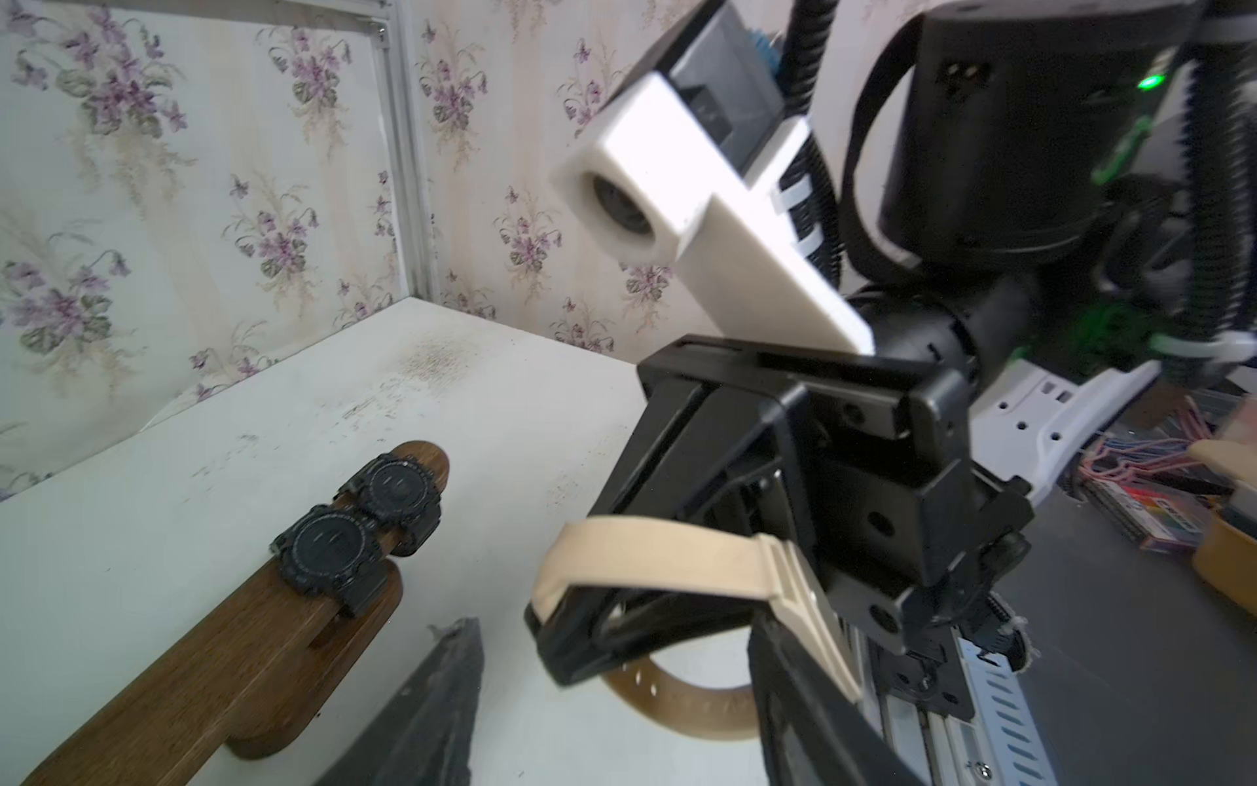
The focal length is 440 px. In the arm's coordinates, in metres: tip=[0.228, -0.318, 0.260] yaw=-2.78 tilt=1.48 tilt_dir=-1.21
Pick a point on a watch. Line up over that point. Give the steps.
Watch: at (395, 489)
Going straight down, the gripper lands at: (613, 690)
Error right in the picture ≈ -0.149 m
Error up in the picture ≈ 0.176 m
Picture right, in the arm's axes = (cos(yaw), sin(yaw)) = (cos(-2.78), sin(-2.78)) = (-0.935, -0.354)
Picture up, in the arm's axes = (-sin(yaw), cos(yaw)) = (0.354, -0.935)
Move = error right × picture right + error up × picture up = -0.149 × (-0.935, -0.354) + 0.176 × (0.354, -0.935) = (0.202, -0.112) m
Target = tip + move = (0.228, -0.318) + (0.202, -0.112) = (0.430, -0.430) m
Length of the move = √(0.202² + (-0.112)²) = 0.231 m
Lined up to begin with (within 0.02 m)? 0.231 ≥ 0.02, so no
